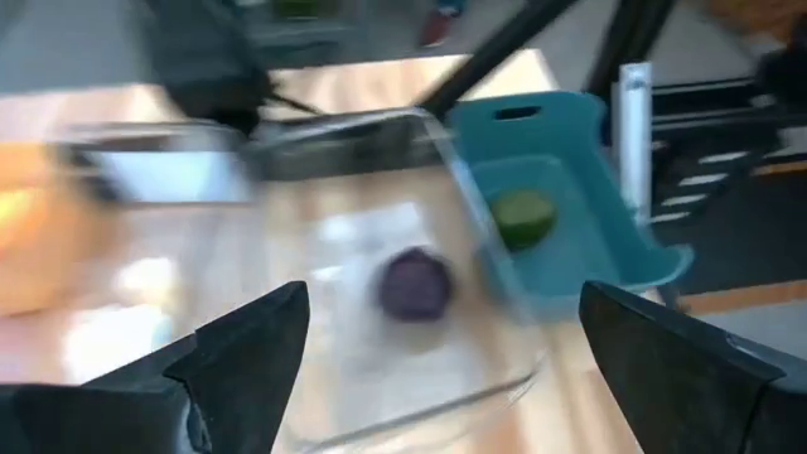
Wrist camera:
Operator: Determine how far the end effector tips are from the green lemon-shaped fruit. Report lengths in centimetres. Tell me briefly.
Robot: The gap is 24.9 centimetres.
